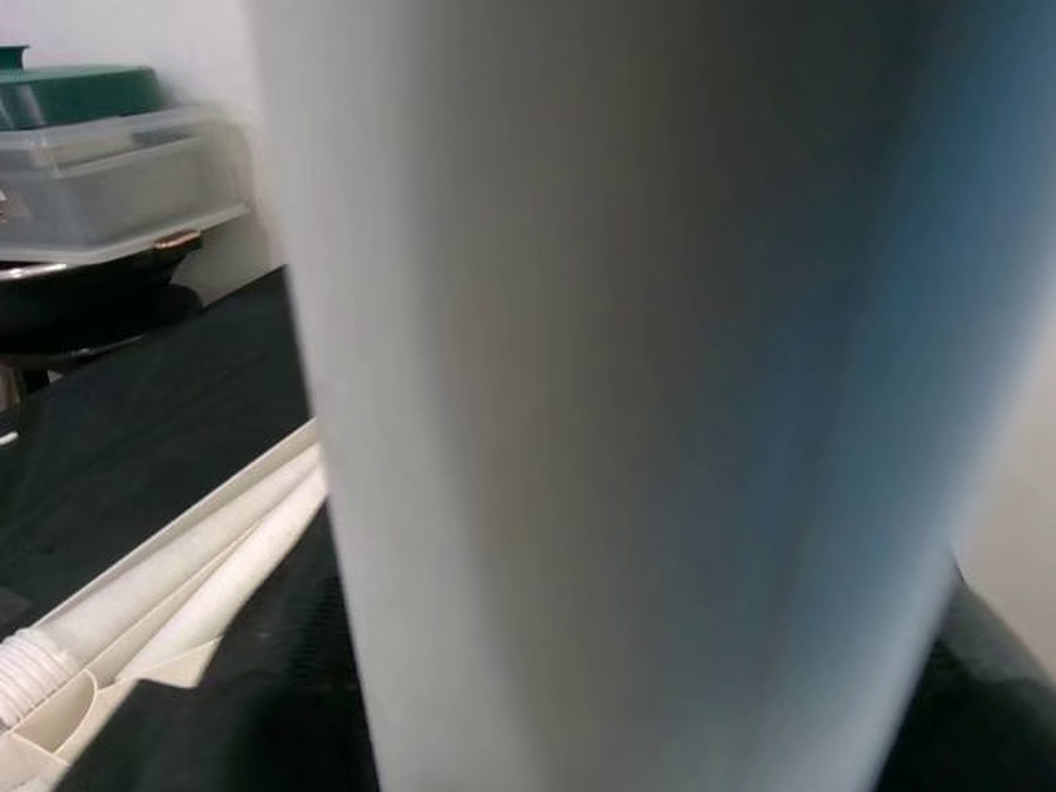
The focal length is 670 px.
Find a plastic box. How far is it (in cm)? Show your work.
Location: (93, 190)
Opposite edges: (107, 119), (125, 255)
Apparent size = sqrt((125 - 107)**2 + (255 - 119)**2) = 137 px
Real size ~ 13.0 cm
Distance = focal length * real size / apparent size = 670 * 13.0 / 137 = 63.6 cm
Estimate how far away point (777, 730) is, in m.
0.07
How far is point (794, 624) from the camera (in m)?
0.06
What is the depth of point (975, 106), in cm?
4.6
